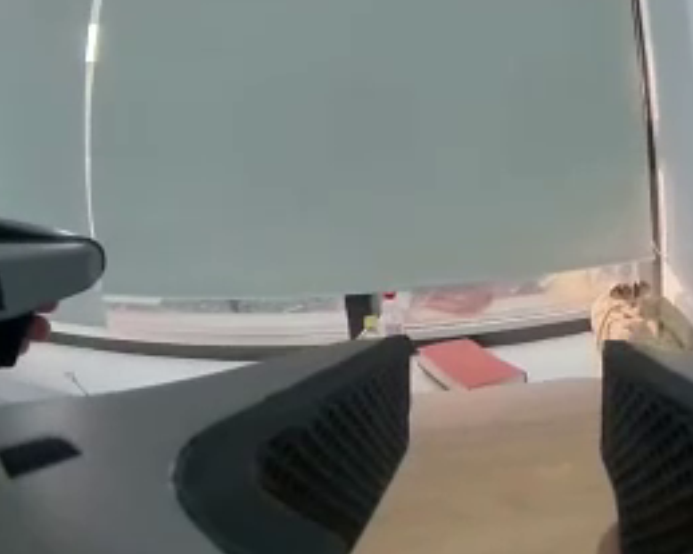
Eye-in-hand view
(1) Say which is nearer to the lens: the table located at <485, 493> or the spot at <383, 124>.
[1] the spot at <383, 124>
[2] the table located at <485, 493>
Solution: [2]
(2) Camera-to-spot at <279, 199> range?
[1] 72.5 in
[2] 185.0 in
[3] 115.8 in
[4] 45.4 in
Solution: [4]
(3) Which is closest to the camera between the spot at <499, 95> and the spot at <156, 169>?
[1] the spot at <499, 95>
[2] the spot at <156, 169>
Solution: [1]
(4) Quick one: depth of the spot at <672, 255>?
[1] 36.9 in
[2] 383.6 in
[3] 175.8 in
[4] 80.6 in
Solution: [1]
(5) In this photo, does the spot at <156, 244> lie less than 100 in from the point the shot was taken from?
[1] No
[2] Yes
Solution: [2]
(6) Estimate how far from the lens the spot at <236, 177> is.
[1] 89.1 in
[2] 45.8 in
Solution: [2]
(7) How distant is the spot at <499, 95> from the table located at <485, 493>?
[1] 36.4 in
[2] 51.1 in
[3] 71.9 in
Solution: [1]
